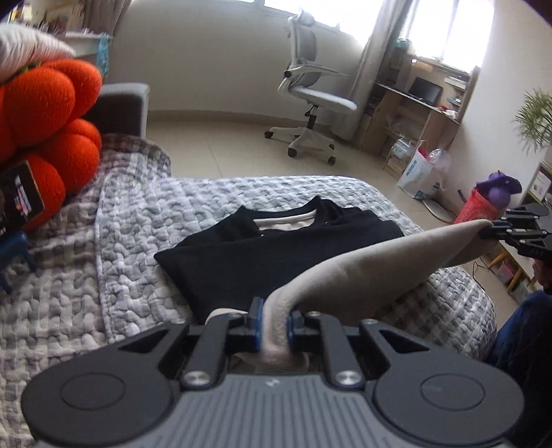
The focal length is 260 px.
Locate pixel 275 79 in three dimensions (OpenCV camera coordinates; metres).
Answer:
(0.027, -1.415, 1.919)

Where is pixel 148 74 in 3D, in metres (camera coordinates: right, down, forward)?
(-0.948, -1.291, 1.494)

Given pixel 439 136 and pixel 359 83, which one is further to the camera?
pixel 359 83

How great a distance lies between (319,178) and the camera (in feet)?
1.903

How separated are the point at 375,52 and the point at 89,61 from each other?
2.267 metres

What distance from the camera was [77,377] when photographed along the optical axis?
48 millimetres

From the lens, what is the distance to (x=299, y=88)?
5.049ft

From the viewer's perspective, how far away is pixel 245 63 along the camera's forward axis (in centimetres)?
173.7

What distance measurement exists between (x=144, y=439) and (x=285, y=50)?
2.402 m

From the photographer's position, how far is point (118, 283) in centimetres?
25.1

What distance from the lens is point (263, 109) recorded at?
2.086 meters

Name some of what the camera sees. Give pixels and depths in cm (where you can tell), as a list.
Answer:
- beige fleece cloth (373, 265)
- folded black cotton garment (276, 255)
- quilted checked bed cover (138, 221): 31.6 cm

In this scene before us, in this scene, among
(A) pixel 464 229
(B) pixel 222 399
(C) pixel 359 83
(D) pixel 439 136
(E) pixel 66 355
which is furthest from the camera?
(C) pixel 359 83

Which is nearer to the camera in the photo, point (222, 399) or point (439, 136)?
point (222, 399)

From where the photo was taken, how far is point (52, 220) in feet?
0.933

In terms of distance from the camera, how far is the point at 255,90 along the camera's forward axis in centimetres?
193.2

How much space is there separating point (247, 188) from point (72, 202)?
1.034 feet

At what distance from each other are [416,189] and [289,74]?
4.058ft
